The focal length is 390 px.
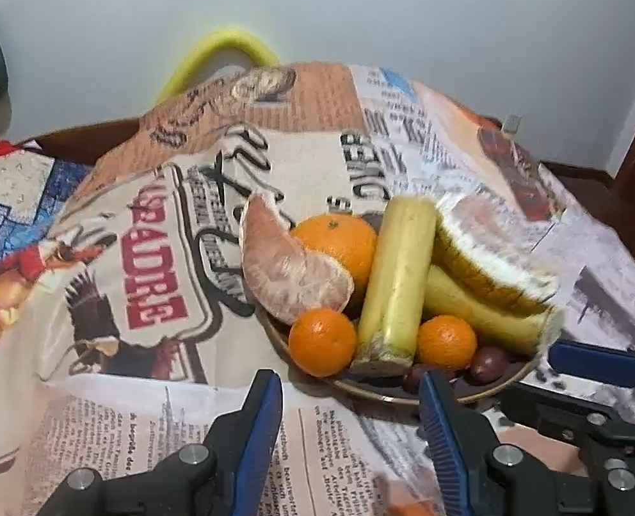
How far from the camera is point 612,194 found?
182.9 cm

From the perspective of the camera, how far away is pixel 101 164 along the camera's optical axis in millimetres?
504

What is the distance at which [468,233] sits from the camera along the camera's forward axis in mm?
226

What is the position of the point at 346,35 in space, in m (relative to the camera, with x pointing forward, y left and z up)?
(1.265, -0.089, 0.809)

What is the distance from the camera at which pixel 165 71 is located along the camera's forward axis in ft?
4.000

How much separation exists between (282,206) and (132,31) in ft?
3.939

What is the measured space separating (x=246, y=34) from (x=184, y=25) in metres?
0.222

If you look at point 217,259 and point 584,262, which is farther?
point 584,262

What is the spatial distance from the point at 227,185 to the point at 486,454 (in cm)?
33.0

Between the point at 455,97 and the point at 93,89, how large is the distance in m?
1.436

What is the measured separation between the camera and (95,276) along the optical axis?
0.797 ft

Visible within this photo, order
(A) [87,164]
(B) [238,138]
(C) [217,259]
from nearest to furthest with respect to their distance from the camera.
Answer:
(C) [217,259] < (B) [238,138] < (A) [87,164]

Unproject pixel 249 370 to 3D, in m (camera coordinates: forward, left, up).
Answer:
(0.213, 0.039, -0.062)

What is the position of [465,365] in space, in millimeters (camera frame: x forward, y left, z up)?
(203, -82, -60)

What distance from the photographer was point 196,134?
49.8 centimetres

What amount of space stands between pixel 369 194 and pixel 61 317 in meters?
0.299

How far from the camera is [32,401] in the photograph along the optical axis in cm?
17.9

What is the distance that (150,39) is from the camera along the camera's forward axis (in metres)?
1.126

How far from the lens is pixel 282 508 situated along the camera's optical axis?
6.06 inches

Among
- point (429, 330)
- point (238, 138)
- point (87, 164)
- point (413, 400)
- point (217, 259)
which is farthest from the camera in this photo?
point (87, 164)

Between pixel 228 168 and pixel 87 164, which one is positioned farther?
pixel 87 164

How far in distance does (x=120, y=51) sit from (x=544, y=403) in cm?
149.4

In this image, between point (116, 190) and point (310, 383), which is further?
point (116, 190)
